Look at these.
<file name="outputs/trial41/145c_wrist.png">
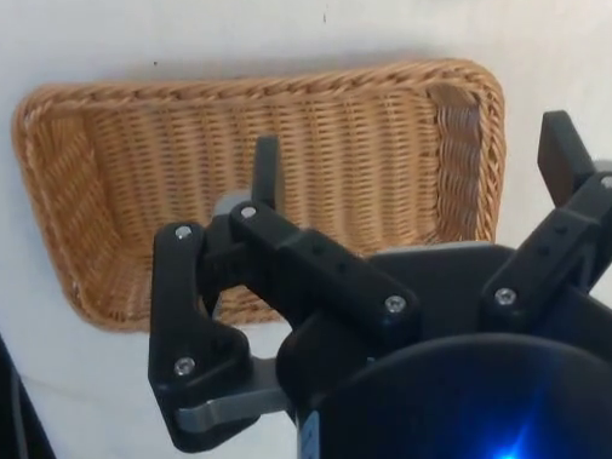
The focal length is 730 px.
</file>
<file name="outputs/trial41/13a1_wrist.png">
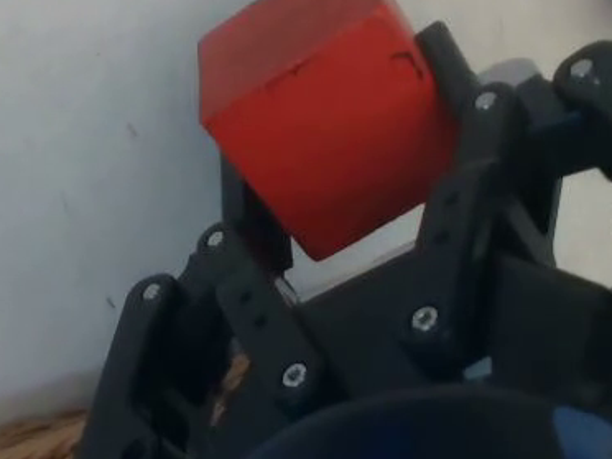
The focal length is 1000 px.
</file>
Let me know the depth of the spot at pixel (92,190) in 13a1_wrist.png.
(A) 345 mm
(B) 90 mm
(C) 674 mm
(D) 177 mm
A
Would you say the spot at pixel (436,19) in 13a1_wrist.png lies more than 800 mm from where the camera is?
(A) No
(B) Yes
A
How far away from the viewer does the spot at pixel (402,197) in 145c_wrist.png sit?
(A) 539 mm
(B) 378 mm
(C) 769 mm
A
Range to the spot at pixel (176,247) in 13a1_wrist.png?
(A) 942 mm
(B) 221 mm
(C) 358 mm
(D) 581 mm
C
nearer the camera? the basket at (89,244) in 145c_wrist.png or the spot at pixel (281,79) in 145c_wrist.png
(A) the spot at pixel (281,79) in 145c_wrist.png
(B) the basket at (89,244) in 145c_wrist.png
A
